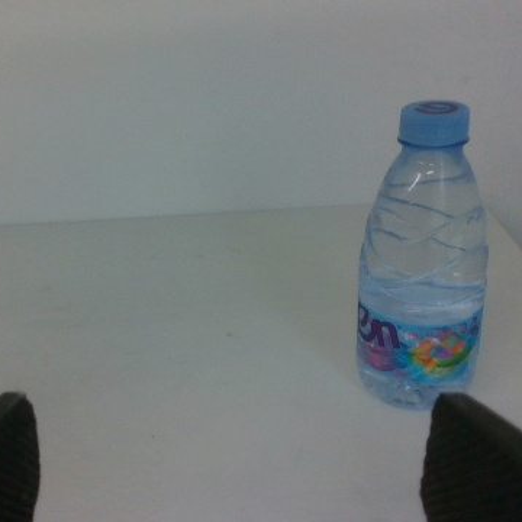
I'm trying to figure out which is smaller in real life, the bottle or the blue cap @ [435, 118]. Which is it?
the blue cap
To drag the bottle across to the blue cap @ [435, 118], does it go up or down in the image?
up
